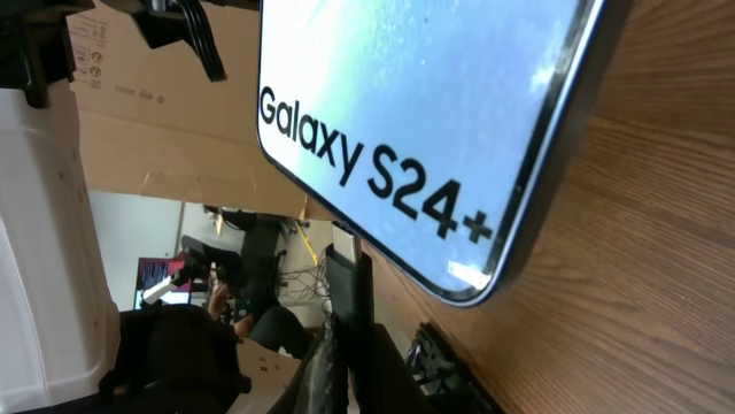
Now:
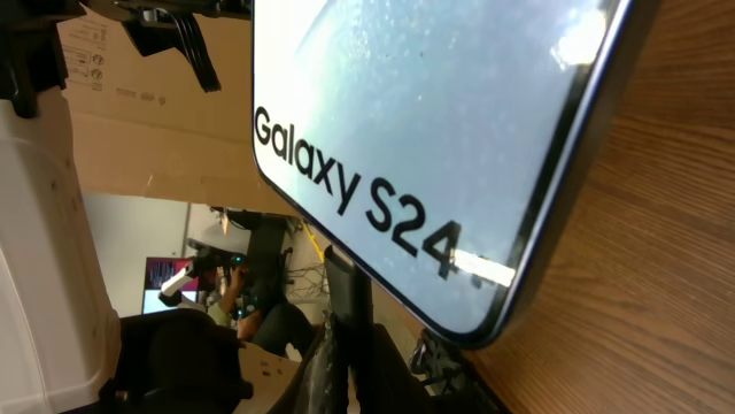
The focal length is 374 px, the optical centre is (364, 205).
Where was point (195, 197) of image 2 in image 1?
[191, 196]
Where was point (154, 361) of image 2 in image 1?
[152, 355]
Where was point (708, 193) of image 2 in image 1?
[697, 196]
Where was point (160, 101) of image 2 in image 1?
[158, 100]
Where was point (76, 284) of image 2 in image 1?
[77, 276]
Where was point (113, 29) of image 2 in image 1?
[112, 26]
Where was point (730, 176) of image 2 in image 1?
[719, 179]
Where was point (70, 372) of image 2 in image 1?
[70, 363]
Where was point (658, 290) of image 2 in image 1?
[649, 290]
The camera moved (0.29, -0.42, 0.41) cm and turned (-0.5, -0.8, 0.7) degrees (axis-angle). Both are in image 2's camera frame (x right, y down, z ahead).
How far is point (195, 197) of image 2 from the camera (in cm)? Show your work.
In image 1: (191, 196)
Lens distortion: small
With the camera's turn undone = (191, 196) rotated by (0.5, 0.8, -0.7) degrees = (197, 195)
Disparity in x = 197 - 195 = 2 px, too small to triangulate
Estimated depth ≈ 77.6 cm
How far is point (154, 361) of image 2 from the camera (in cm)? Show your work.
In image 1: (152, 355)
Lens distortion: small
With the camera's turn undone = (152, 355) rotated by (0.5, 0.8, -0.7) degrees = (161, 353)
Disparity in y = 353 - 361 = -8 px, too small to triangulate
Estimated depth ≈ 25.5 cm
